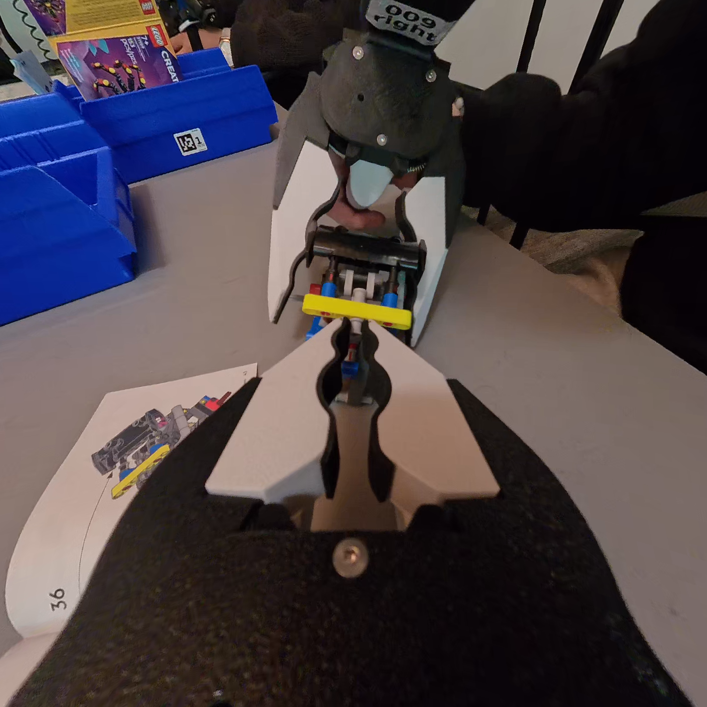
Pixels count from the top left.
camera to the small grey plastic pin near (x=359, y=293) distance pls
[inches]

6.1 in.

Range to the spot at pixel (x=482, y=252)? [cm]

26.6 cm.

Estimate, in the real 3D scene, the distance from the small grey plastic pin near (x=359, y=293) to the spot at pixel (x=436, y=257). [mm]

61 mm.

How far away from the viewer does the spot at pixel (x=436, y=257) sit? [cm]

18.1 cm.

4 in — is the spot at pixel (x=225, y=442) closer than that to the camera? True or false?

True.

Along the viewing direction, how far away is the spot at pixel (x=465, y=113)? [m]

0.227 m.

